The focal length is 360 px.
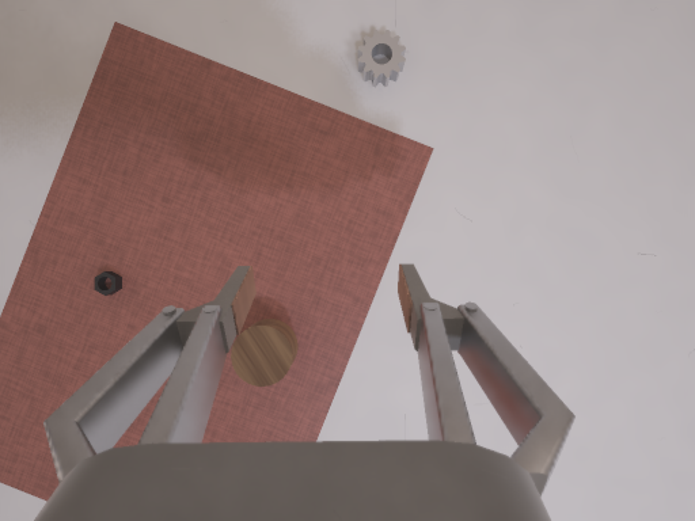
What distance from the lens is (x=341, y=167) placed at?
278 mm

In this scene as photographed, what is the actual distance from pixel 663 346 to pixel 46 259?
19.05 inches

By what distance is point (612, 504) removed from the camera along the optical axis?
28.1cm

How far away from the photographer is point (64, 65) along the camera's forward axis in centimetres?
28.0

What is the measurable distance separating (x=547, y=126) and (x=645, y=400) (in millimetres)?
226

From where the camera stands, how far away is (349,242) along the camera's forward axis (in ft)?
0.92

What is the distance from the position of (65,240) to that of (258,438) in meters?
0.21

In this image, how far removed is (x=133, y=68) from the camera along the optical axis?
0.914 feet

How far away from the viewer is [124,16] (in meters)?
0.28

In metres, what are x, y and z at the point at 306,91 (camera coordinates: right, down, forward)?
(-0.032, -0.131, 0.279)

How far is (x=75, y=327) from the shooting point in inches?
11.05

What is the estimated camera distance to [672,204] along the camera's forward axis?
0.914ft

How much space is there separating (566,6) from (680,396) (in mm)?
315

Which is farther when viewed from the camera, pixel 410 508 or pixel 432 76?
pixel 432 76

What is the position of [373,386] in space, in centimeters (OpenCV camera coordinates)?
(2.1, 9.8, 28.1)

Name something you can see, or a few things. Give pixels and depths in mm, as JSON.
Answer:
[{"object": "cylinder", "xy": [264, 352], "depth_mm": 252}, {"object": "nut", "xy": [102, 286], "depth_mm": 276}, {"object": "gear", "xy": [384, 49], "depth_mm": 271}]

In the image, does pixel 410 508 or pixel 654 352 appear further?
pixel 654 352
